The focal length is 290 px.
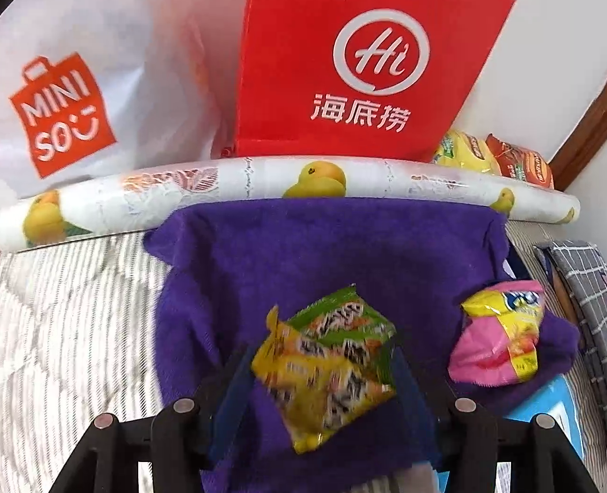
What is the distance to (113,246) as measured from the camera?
22.2 cm

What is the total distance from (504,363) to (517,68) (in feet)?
1.450

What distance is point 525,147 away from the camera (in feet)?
1.460

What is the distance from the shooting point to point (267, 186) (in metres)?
0.224

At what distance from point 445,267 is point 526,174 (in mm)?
331

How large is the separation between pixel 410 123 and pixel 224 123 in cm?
18.8

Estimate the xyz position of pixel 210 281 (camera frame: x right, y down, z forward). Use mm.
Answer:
(-65, 24, 194)

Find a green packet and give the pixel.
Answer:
(343,320)

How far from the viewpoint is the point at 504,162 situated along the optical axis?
39.1cm

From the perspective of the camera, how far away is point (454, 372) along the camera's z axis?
178 millimetres

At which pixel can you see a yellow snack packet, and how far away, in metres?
[325,391], 0.133 metres

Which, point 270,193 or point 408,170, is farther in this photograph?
point 408,170

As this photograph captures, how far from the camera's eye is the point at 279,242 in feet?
0.779

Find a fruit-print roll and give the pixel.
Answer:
(282,184)

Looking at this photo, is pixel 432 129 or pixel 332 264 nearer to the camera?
pixel 332 264

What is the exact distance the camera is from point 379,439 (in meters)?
0.154

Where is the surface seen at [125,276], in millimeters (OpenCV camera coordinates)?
(-149, 21, 207)

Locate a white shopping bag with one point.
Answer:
(71, 85)

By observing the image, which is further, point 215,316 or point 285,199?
point 285,199

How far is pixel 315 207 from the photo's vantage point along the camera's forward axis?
0.789 ft

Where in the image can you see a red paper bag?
[358, 57]

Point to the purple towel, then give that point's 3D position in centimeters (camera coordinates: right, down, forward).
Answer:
[329,250], at (2.3, 0.3, 24.8)

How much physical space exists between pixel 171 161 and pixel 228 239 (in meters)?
0.090
